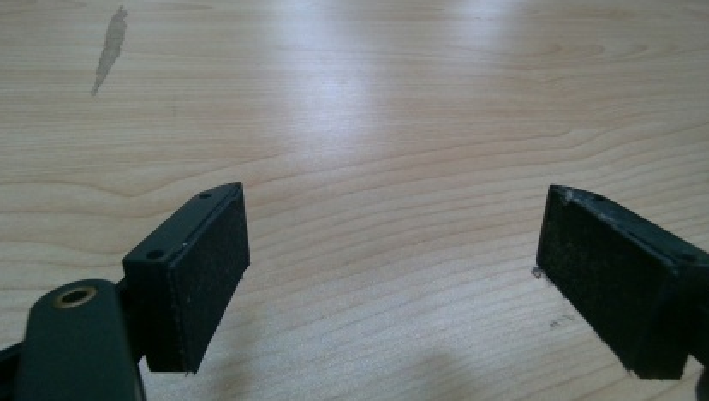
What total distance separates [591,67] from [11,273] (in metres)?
0.339

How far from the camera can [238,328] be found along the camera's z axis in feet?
0.372

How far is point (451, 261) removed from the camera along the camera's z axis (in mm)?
141

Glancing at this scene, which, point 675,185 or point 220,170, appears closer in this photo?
point 220,170

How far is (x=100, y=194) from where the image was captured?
13.7cm

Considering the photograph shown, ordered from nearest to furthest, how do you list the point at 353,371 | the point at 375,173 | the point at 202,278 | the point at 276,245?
1. the point at 202,278
2. the point at 353,371
3. the point at 276,245
4. the point at 375,173

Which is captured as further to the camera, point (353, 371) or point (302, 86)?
point (302, 86)

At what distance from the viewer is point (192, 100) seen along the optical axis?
0.179m

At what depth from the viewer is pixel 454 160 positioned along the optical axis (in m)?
0.178

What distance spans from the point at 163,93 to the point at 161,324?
0.149 metres

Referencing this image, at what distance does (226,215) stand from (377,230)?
7.2cm

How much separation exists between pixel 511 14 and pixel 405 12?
0.326ft

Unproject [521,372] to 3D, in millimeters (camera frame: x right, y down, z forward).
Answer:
(53, 55, 117)

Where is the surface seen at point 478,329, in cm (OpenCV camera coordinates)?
(4.2, 4.3, 12.4)

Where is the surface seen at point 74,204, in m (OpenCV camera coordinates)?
(-0.101, 0.002, 0.133)

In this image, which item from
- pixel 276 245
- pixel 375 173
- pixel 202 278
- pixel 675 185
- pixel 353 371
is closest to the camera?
pixel 202 278

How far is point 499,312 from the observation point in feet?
0.425

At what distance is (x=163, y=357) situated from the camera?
67mm

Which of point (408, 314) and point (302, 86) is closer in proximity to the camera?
point (408, 314)

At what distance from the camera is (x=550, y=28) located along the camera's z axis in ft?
1.001

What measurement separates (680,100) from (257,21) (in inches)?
11.53

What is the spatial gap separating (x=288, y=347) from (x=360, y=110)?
124 millimetres

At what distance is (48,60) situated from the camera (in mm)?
184
